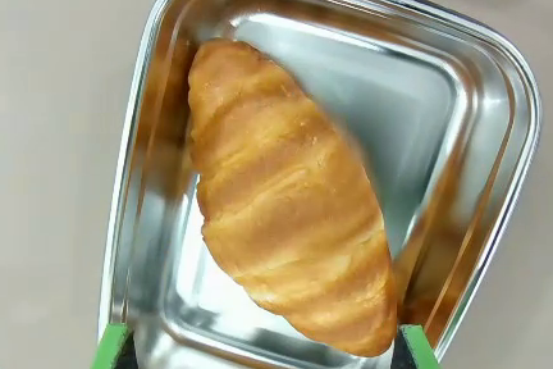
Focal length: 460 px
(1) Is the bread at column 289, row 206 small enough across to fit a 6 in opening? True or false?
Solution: True.
